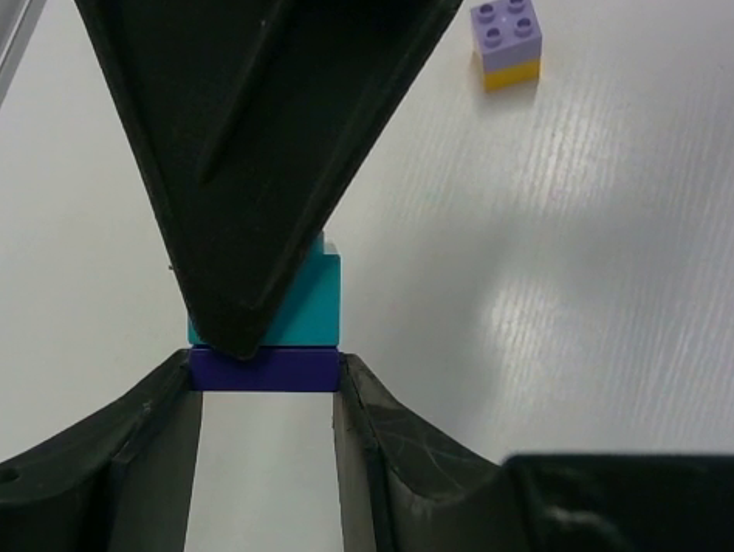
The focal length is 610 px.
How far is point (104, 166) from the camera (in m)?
0.445
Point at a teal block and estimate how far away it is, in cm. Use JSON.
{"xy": [307, 321], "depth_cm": 12.7}
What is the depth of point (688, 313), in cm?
29.6
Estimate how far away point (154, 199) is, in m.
0.111
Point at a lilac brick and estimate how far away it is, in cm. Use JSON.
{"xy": [507, 27], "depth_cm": 32.6}
